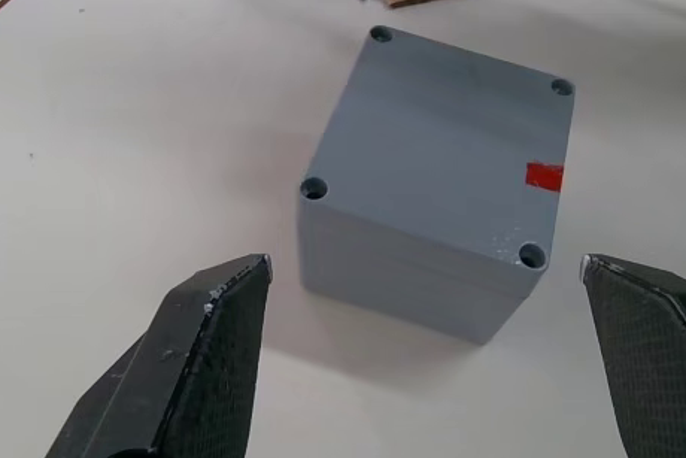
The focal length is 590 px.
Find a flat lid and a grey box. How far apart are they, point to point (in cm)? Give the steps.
Flat lid: at (431, 137), depth ≈ 17.5 cm
Grey box: at (403, 281), depth ≈ 18.0 cm
Difference across the image ≈ 4.4 cm
Depth difference = 18.0 − 17.5 = 0.5 cm
Total distance = √(difference across the image² + depth difference²) = √(4.4² + 0.5²) = 4.4 cm
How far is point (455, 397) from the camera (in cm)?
18.9
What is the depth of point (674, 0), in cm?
31.4
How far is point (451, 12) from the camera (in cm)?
28.9
